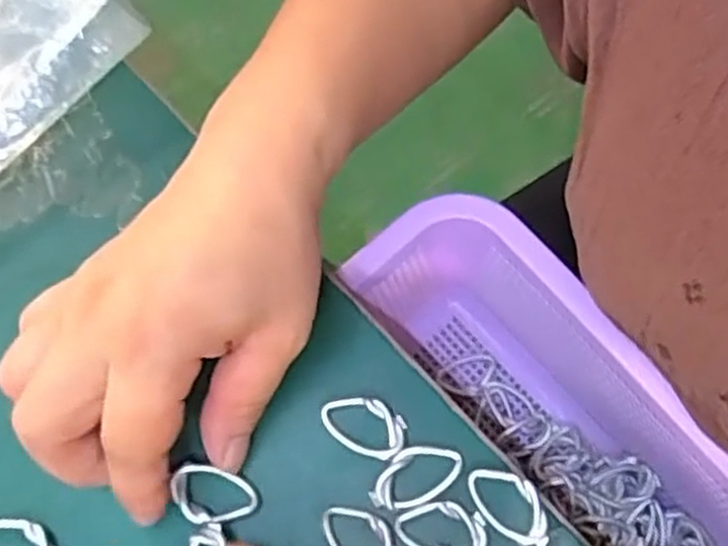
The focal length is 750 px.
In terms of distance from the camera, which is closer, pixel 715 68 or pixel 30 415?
pixel 715 68

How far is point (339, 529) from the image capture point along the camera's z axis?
0.270 m

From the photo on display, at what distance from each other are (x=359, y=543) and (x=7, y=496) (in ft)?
0.413

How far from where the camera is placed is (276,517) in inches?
10.83

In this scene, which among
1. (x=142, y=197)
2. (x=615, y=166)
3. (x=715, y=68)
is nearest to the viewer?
(x=715, y=68)

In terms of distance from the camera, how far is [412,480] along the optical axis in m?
0.272

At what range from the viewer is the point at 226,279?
0.243 m

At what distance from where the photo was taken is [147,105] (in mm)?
333

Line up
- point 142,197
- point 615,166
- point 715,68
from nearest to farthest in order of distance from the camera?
point 715,68 < point 615,166 < point 142,197

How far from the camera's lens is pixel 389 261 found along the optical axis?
326mm

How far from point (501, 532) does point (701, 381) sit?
0.090 m

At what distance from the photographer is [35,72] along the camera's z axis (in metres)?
0.324

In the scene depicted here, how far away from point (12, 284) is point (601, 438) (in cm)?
26.6

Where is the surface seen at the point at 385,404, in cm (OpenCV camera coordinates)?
(0.9, 4.8, 28.1)

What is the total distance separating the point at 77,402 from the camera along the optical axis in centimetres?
24.8

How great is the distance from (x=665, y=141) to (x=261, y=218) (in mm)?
127

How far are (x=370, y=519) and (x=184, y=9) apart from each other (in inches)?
48.36

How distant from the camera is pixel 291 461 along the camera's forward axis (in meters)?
0.282

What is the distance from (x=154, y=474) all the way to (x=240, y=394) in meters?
0.035

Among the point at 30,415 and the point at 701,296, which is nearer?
the point at 701,296

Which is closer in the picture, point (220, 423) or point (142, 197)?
point (220, 423)

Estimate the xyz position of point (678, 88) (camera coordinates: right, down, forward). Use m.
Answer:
(0.082, -0.048, 0.186)

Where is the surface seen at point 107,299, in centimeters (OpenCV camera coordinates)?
(-7.7, 0.7, 24.2)
